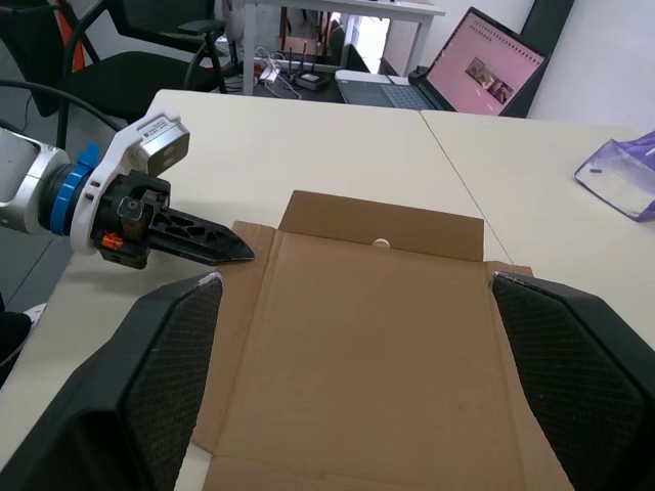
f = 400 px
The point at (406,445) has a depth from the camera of 9.2 inches.
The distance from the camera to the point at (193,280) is 3.5 inches.
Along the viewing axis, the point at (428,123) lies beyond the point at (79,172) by 14.3 inches.
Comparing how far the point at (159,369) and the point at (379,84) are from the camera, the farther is the point at (379,84).
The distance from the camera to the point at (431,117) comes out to 25.6 inches.
